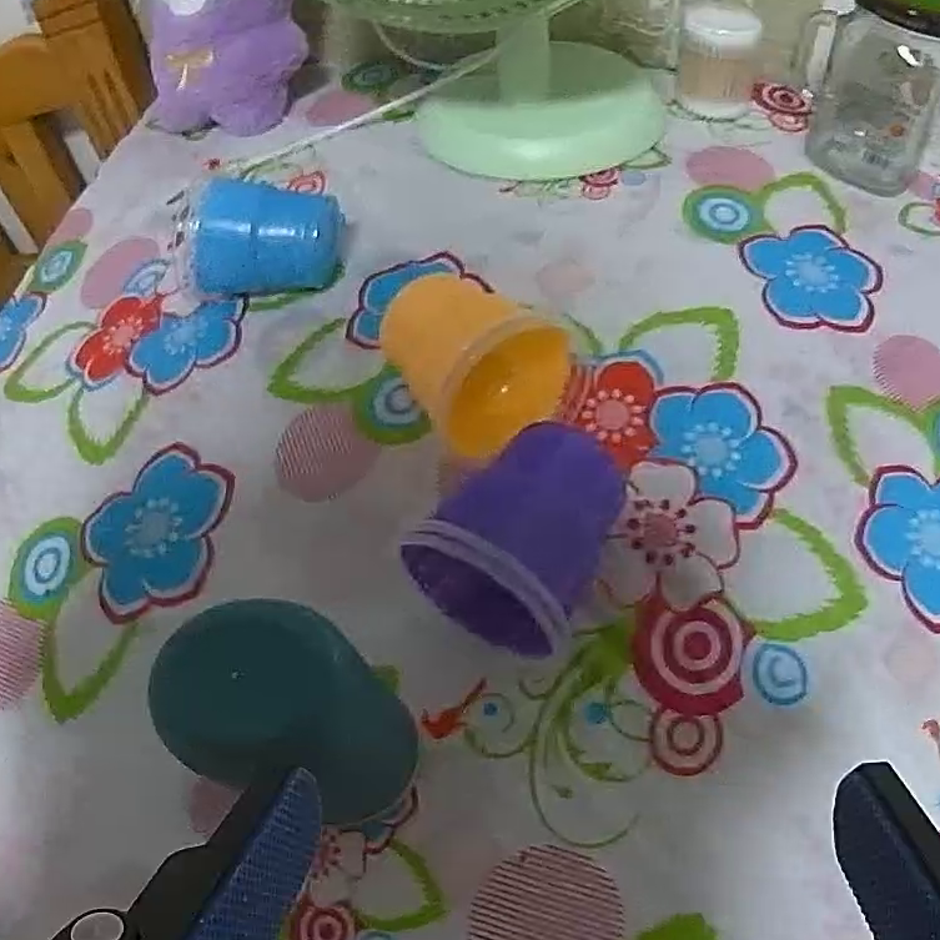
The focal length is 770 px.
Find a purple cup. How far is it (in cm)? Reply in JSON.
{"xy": [508, 551], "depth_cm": 25.6}
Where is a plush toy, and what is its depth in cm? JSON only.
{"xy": [224, 38], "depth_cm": 40.7}
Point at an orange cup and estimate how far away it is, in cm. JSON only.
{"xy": [460, 331], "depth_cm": 30.3}
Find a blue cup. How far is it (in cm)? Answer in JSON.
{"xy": [252, 235], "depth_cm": 35.7}
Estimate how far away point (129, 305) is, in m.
0.41
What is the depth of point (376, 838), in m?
0.28
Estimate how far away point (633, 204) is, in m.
0.43
